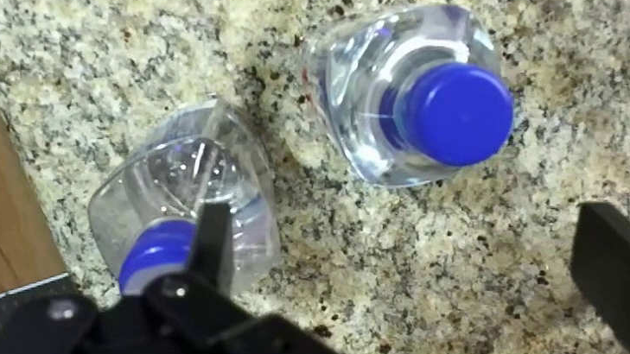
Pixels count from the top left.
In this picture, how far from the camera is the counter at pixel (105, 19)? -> Roughly 33.7 centimetres.
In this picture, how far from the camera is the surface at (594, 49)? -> Roughly 36.9 centimetres.
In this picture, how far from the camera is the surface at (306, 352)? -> Roughly 9.0 centimetres.
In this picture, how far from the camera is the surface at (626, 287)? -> Roughly 13.9 centimetres.
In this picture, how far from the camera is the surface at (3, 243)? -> Roughly 122.2 centimetres.
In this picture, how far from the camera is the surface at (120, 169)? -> Roughly 23.2 centimetres.
